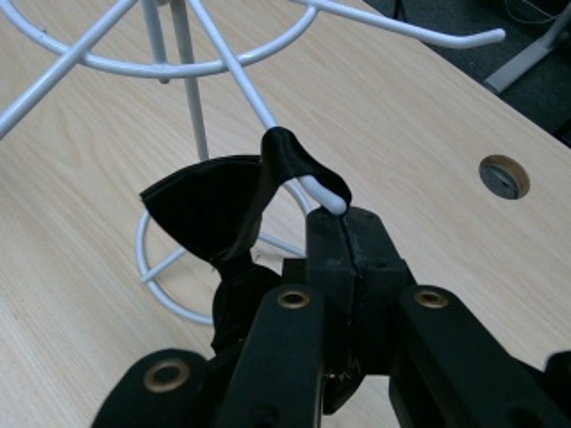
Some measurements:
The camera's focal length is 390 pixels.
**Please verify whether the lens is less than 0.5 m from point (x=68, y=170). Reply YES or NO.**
YES

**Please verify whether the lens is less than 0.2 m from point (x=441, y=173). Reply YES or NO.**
NO

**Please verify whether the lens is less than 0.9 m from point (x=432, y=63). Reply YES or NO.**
YES

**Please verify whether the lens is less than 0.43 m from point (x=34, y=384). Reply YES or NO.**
YES

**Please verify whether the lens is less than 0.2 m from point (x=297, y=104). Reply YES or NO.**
NO

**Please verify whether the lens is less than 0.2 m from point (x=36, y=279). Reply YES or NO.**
NO

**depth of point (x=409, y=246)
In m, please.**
0.315

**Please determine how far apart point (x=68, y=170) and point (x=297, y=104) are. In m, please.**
0.210

